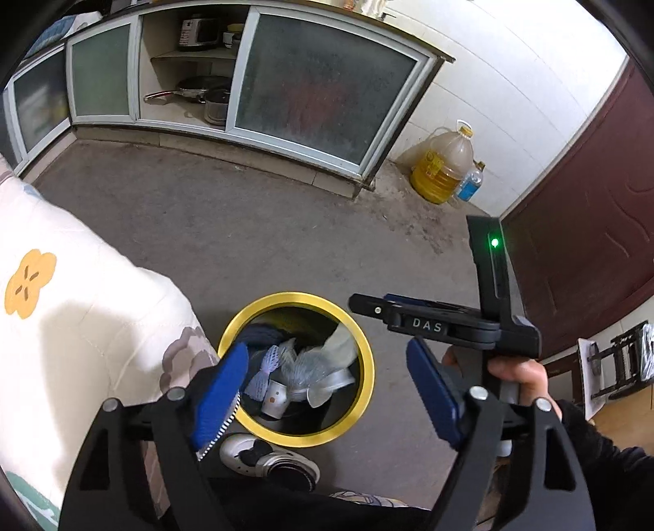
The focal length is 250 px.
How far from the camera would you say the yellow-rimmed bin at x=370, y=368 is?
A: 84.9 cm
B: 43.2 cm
B
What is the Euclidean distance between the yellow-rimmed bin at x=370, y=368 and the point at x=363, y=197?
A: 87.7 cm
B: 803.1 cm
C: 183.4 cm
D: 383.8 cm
A
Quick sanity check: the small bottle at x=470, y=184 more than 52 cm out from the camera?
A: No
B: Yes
B
